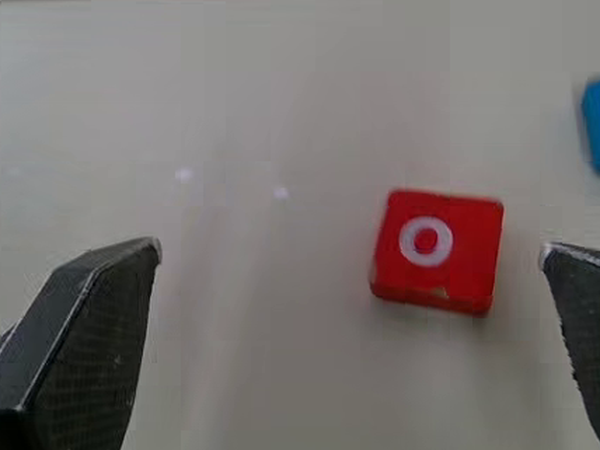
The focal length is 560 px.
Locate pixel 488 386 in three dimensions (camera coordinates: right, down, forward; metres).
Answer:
(0.042, 0.036, 0.126)

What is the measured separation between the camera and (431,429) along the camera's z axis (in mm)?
124

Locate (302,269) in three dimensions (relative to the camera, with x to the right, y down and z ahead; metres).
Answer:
(0.000, 0.012, 0.154)

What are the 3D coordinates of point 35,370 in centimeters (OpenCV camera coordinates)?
(-2.9, 1.6, 5.9)

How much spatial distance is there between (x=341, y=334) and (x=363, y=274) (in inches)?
0.68

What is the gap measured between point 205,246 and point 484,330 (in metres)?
0.08

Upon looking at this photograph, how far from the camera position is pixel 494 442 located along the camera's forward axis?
116 millimetres

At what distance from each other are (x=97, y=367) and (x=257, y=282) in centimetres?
8.7

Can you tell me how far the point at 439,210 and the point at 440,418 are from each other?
0.05 metres

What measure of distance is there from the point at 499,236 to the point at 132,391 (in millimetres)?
97

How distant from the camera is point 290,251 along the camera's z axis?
0.16 m

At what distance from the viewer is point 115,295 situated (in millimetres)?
79

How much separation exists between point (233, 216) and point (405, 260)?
0.06m

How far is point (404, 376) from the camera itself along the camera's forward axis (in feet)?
0.44

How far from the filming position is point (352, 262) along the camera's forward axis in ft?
0.50

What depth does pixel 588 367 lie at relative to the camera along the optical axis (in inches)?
3.55

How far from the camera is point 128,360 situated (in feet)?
0.27

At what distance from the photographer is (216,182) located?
0.588 feet
